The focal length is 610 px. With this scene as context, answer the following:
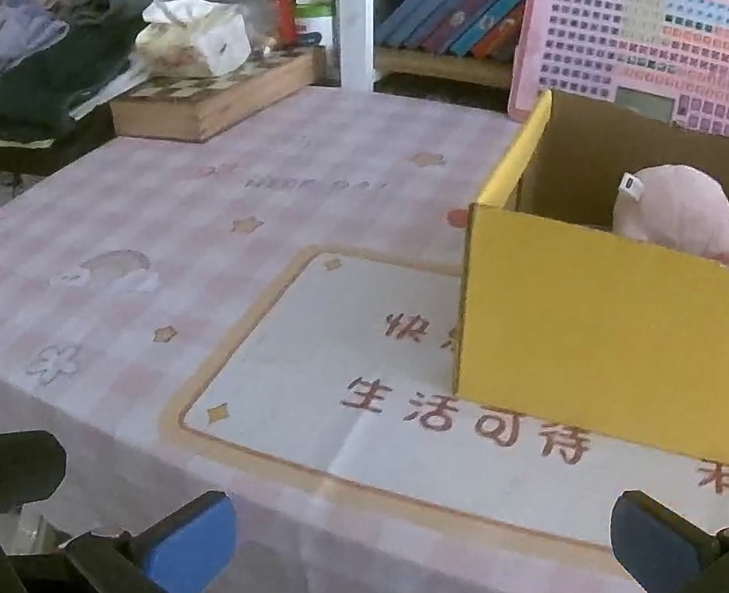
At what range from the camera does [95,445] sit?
12.72 inches

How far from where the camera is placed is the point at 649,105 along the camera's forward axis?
628 mm

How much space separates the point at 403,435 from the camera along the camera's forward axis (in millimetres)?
310

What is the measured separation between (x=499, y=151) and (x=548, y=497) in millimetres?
426

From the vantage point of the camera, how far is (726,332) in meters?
0.239

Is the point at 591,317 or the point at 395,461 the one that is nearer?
the point at 591,317

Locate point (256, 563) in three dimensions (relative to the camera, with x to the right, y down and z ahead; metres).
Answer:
(-0.059, 0.139, 0.297)

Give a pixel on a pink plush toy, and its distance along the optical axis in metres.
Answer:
[683,209], 0.335 metres

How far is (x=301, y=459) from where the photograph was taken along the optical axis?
0.299 metres

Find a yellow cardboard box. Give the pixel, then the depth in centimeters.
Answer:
[677,364], 25.9 centimeters

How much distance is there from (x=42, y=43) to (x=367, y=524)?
819mm

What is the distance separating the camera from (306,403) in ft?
1.083

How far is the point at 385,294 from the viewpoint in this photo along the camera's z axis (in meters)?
0.411

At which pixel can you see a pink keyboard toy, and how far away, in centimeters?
(659, 45), 61.1 centimeters

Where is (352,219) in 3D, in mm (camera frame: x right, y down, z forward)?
(-10, -63, 497)

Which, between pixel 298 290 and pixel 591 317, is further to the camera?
pixel 298 290

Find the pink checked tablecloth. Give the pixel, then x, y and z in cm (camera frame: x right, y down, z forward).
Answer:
(178, 217), at (-16.1, -7.0, 51.0)

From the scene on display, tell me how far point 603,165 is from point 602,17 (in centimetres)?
32.3

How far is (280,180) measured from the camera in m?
0.563

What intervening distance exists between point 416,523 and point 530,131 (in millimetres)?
237

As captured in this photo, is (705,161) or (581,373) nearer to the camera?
(581,373)
